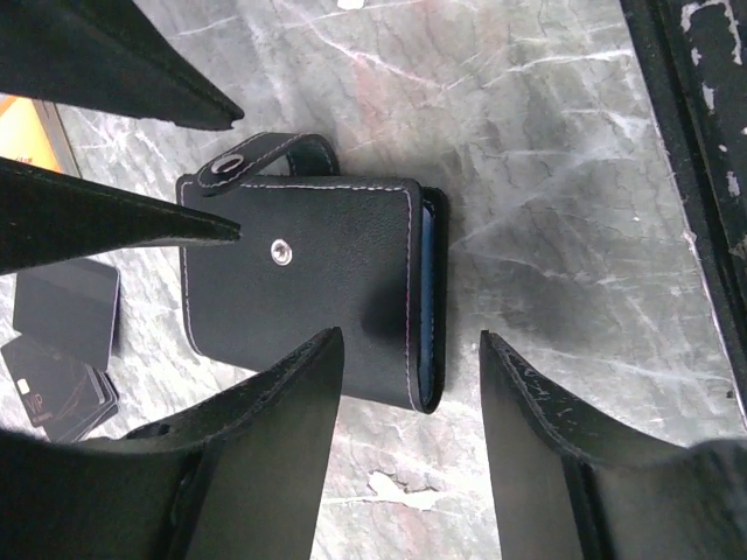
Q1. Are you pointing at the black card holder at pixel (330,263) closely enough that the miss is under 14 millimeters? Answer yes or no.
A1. No

